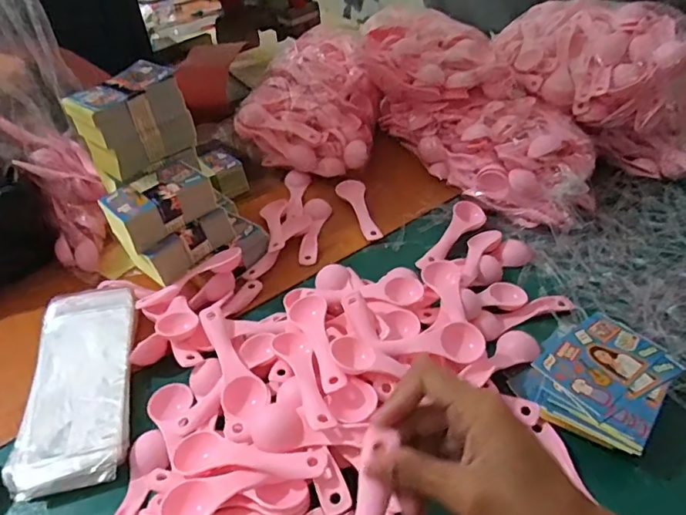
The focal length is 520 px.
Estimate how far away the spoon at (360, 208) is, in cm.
63.5
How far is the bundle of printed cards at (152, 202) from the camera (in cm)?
50.8
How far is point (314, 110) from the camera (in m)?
0.70
